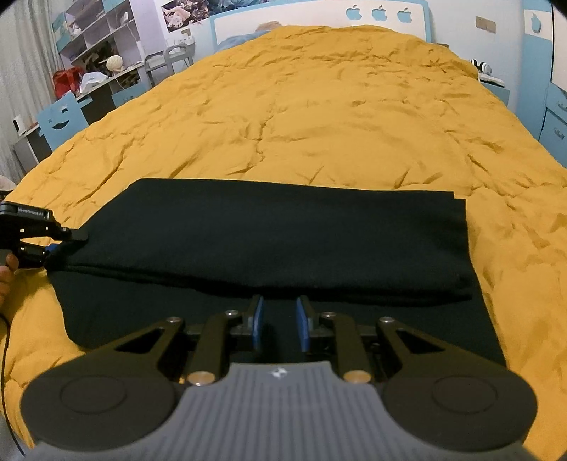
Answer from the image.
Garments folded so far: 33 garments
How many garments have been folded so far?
33 garments have been folded so far.
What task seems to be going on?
A robot seems to be folding a dark garment on a bed.
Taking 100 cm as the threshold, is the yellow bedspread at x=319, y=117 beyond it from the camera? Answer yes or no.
no
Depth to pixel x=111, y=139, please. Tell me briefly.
In camera coordinates, pixel x=111, y=139 has a depth of 62.7 cm.
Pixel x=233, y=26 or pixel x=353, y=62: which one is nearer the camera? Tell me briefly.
From the camera's viewpoint, the closer of pixel x=233, y=26 and pixel x=353, y=62 is pixel x=353, y=62.
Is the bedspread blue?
No, it's yellow.
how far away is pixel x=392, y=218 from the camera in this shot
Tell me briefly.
The estimated depth of pixel x=392, y=218 from the camera is 18.5 cm.
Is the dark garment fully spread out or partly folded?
The dark garment is partly folded over itself.
